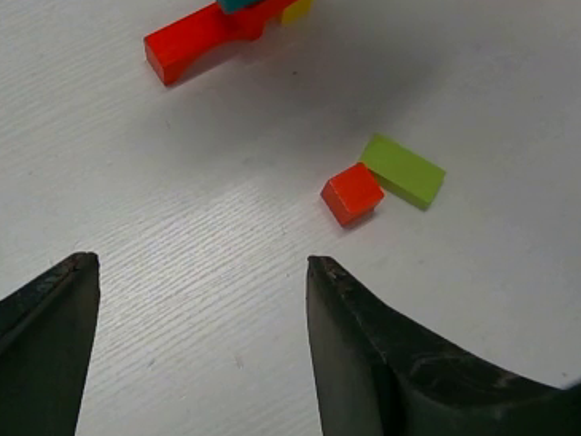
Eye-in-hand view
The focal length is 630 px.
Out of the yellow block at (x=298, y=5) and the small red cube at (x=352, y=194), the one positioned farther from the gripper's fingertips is the yellow block.
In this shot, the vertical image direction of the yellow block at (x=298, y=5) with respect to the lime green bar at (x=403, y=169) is up.
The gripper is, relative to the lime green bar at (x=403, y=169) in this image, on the left.
